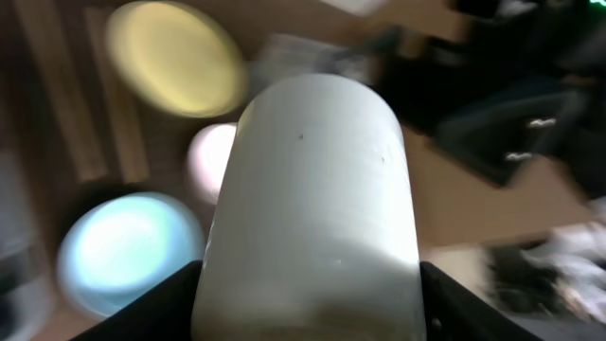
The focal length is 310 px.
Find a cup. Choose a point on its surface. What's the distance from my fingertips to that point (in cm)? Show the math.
Where the fingertips would meet: at (302, 279), depth: about 9.5 cm
Cup: at (312, 189), depth: about 7.7 cm
Ahead = object depth - fingertip depth = 7.7 - 9.5 = -1.8 cm
Right of the fingertips: about 0.3 cm
Down from the fingertips: about -2.9 cm
Distance = sqrt(ahead^2 + right^2 + down^2) = sqrt((-1.8)^2 + 0.3^2 + (-2.9)^2) = 3.4 cm
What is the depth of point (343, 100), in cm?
9.9
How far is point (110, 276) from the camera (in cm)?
32.3
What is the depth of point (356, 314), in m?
0.06
